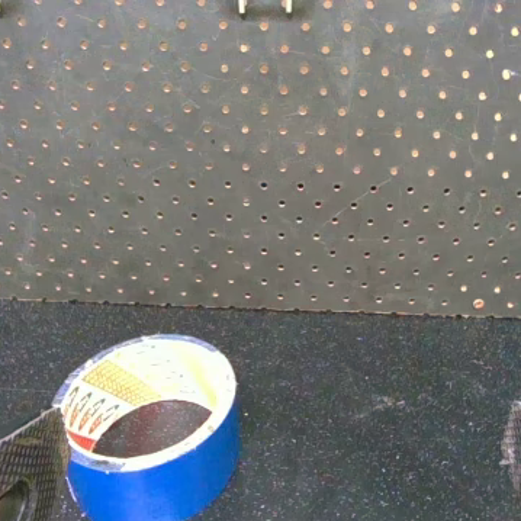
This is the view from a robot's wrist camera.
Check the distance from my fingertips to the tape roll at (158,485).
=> 144 millimeters
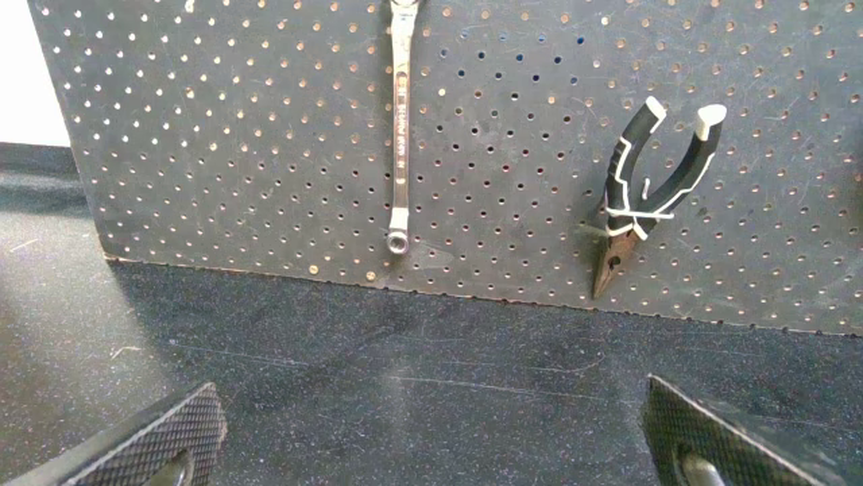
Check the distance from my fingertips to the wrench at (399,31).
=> 262 millimeters
